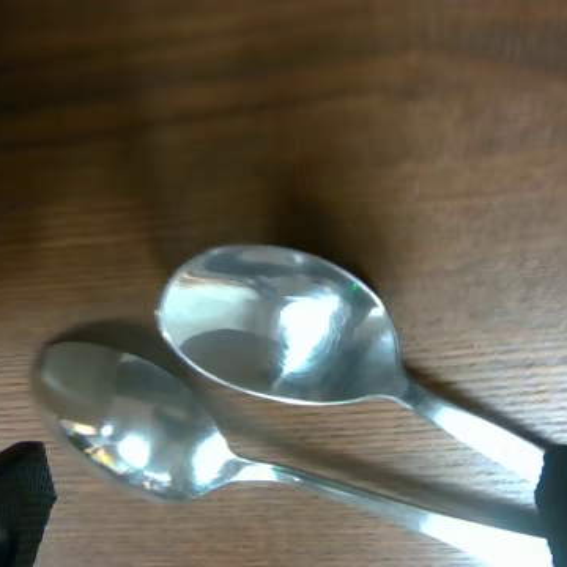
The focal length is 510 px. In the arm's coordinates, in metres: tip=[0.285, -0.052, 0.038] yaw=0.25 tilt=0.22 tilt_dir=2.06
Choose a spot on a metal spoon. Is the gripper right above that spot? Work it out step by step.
Metal spoon: at (273, 322)
Where the gripper would land: (296, 383)
Error right in the picture ≈ -0.006 m
Error up in the picture ≈ 0.018 m
Picture right, in the arm's axes = (cos(yaw), sin(yaw)) = (cos(0.25), sin(0.25)) = (0.969, 0.247)
Picture up, in the arm's axes = (-sin(yaw), cos(yaw)) = (-0.247, 0.969)
Move = error right · picture right + error up · picture up = -0.006 · (0.969, 0.247) + 0.018 · (-0.247, 0.969) = (-0.010, 0.016) m
New position = tip + move = (0.285, -0.052) + (-0.010, 0.016) = (0.275, -0.036) m
Distance to move = √((-0.010)² + 0.016²) = 0.019 m
Lined up (within 0.02 m)? 0.019 < 0.02, so yes
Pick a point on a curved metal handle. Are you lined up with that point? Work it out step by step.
Curved metal handle: at (473, 533)
Where the gripper would land: (296, 383)
Error right in the picture ≈ 0.052 m
Error up in the picture ≈ -0.050 m
Picture right, in the arm's axes = (cos(yaw), sin(yaw)) = (cos(0.25), sin(0.25)) = (0.969, 0.247)
Picture up, in the arm's axes = (-sin(yaw), cos(yaw)) = (-0.247, 0.969)
Move = error right · picture right + error up · picture up = 0.052 · (0.969, 0.247) + (-0.050) · (-0.247, 0.969) = (0.063, -0.036) m
New position = tip + move = (0.285, -0.052) + (0.063, -0.036) = (0.348, -0.088) m
Distance to move = √(0.063² + (-0.036)²) = 0.073 m
Lined up (within 0.02 m)? 0.073 ≥ 0.02, so no
